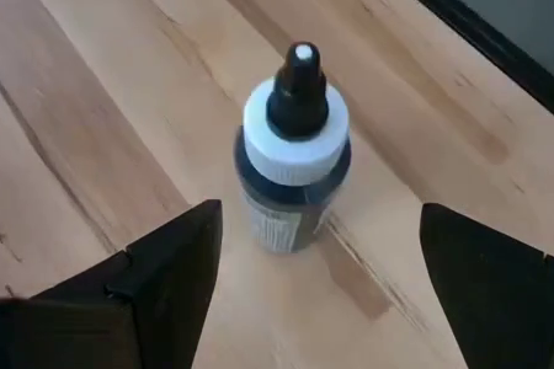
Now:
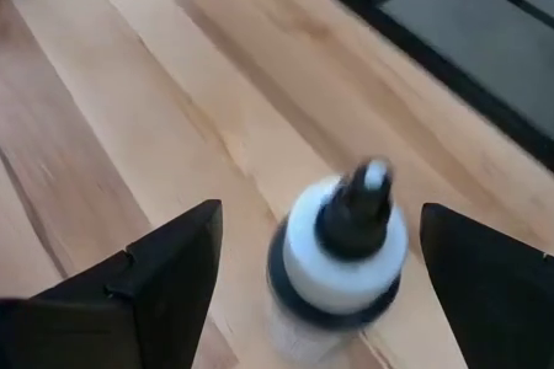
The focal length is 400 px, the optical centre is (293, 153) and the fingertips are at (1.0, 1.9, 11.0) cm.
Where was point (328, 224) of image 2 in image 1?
[275, 106]
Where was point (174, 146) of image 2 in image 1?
[159, 68]
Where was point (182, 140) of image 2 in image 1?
[167, 62]
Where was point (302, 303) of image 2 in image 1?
[265, 182]
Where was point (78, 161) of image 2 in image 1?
[70, 86]
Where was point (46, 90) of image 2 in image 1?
[31, 17]
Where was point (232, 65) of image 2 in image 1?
out of view
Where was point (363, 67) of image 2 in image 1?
out of view
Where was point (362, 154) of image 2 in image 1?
[338, 70]
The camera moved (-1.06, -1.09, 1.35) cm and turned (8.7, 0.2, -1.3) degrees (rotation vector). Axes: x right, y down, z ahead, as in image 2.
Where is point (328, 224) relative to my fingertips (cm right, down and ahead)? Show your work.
Match in image 1: (275, 106)
Lens distortion: small
Corrected for the turn = (275, 106) rotated by (-8.7, -0.2, 1.3) degrees = (274, 167)
Disparity in y = 167 − 224 = -57 px
Pixels from centre = 167 − 153 = 14 px
Depth = (focal length × move down − pixels from centre × move ahead) ÷ disparity = (400 × (-1.09) − 14 × 1.35) ÷ (-57) = (-436 − 18.9) ÷ (-57) = -454.9 ÷ (-57) = 8.0 cm
Right of the camera = (x − centre x) × depth ÷ focal length = (328 − 293) × 8.0 ÷ 400 = 0.7 cm
Down from the camera = (y − centre y) × depth ÷ focal length = (224 − 153) × 8.0 ÷ 400 = 1.4 cm
From the fingertips = (right, down, depth) − fingertips = (0.7, 1.4, 8.0) − (1.0, 1.9, 11.0) = (-0.3, -0.5, -3.0) cm
Is that point where the fingertips would close? maybe
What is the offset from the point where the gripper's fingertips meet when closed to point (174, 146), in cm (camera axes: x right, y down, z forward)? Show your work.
Match in image 1: (159, 68)
Lens distortion: small
Corrected for the turn = (159, 68) rotated by (-8.7, -0.2, 1.3) degrees = (161, 127)
Disparity in y = 127 − 146 = -19 px
Pixels from centre = 127 − 153 = -26 px
Depth = (focal length × move down − pixels from centre × move ahead) ÷ disparity = (400 × (-1.09) − (-26) × 1.35) ÷ (-19) = (-436 − (-35.1)) ÷ (-19) = -400.9 ÷ (-19) = 21.1 cm
Right of the camera = (x − centre x) × depth ÷ focal length = (174 − 293) × 21.1 ÷ 400 = -6.3 cm
Down from the camera = (y − centre y) × depth ÷ focal length = (146 − 153) × 21.1 ÷ 400 = -0.4 cm
From the fingertips = (right, down, depth) − fingertips = (-6.3, -0.4, 21.1) − (1.0, 1.9, 11.0) = (-7.3, -2.3, 10.1) cm
Is that point where the fingertips would close? no
